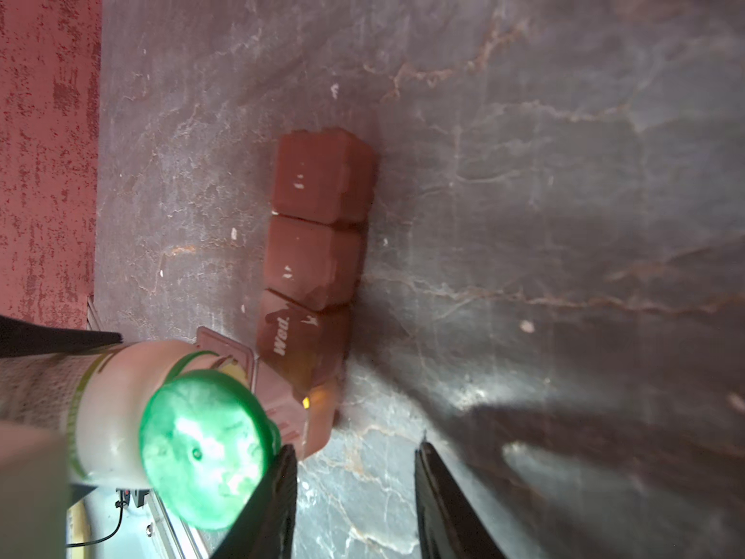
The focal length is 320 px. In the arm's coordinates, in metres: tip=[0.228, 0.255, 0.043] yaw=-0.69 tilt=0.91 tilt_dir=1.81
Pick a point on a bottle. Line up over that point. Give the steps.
Bottle: at (45, 394)
Where the gripper would land: (407, 433)
Error right in the image: about -0.083 m
Error up in the image: about 0.014 m
Image right, in the arm's axes = (cos(yaw), sin(yaw)) = (cos(-0.69), sin(-0.69)) = (0.771, -0.637)
Image up, in the arm's axes = (-sin(yaw), cos(yaw)) = (0.637, 0.771)
Move = error right * image right + error up * image up = -0.083 * (0.771, -0.637) + 0.014 * (0.637, 0.771) = (-0.055, 0.064) m
Target = tip + move = (0.228, 0.255) + (-0.055, 0.064) = (0.173, 0.319) m
Distance to move = sqrt((-0.055)^2 + 0.064^2) = 0.084 m
Lined up before the move (within 0.02 m)? 0.084 >= 0.02, so no
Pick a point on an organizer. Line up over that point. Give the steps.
Organizer: at (301, 339)
Where the gripper would land: (407, 433)
Error right in the image: about -0.030 m
Error up in the image: about 0.030 m
Image right, in the arm's axes = (cos(yaw), sin(yaw)) = (cos(-0.69), sin(-0.69)) = (0.771, -0.637)
Image up, in the arm's axes = (-sin(yaw), cos(yaw)) = (0.637, 0.771)
Move = error right * image right + error up * image up = -0.030 * (0.771, -0.637) + 0.030 * (0.637, 0.771) = (-0.004, 0.042) m
Target = tip + move = (0.228, 0.255) + (-0.004, 0.042) = (0.224, 0.297) m
Distance to move = sqrt((-0.004)^2 + 0.042^2) = 0.042 m
Lined up before the move (within 0.02 m)? 0.042 >= 0.02, so no
